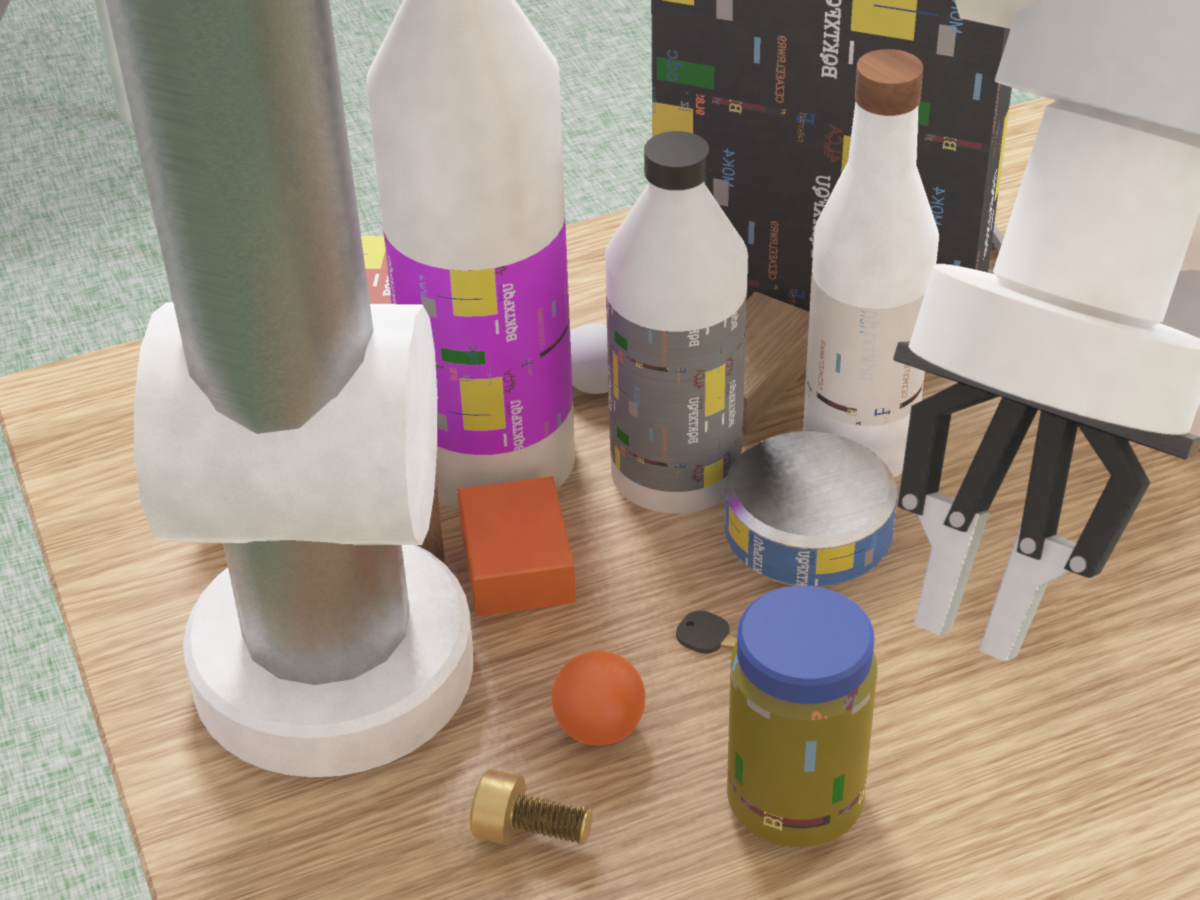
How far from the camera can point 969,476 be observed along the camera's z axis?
1.918 feet

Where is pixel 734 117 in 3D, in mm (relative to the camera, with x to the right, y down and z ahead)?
(71, -175, 1068)

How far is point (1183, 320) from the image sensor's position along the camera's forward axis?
1.059m

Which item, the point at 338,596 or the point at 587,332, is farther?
the point at 587,332

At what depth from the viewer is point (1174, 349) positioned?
21.37 inches

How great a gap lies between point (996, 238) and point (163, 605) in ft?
1.748

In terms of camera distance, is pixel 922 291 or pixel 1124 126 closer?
pixel 1124 126

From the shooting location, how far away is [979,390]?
58.3 cm

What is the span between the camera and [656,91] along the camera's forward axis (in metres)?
1.075

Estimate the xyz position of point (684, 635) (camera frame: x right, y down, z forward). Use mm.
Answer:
(41, 89, 974)

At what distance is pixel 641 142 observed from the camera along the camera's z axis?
2.720 m

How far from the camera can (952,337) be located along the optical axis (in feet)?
1.826

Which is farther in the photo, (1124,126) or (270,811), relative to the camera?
(270,811)

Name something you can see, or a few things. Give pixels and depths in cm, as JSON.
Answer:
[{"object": "ball", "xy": [598, 698], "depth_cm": 89.9}, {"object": "key", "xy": [704, 632], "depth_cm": 97.5}]

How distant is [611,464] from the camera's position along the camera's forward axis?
41.64 inches

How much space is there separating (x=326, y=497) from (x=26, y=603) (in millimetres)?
1375

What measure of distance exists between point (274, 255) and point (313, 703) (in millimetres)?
240

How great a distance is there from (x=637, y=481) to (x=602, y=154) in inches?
67.49
